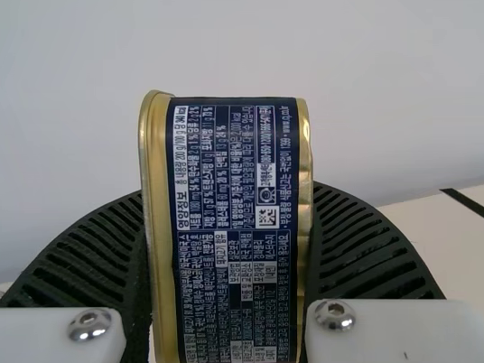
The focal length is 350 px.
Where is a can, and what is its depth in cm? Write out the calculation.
Position in the image: (228, 167)
Endpoints: (147, 233), (311, 220)
Apparent size = √((311 - 147)² + (233 - 220)²) = 165 px
True size ≈ 4.6 cm
Depth = focal length × true size / apparent size = 350 × 4.6 / 165 = 9.8 cm
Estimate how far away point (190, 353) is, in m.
0.11
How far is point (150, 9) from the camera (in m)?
0.36
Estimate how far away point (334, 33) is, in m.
0.43
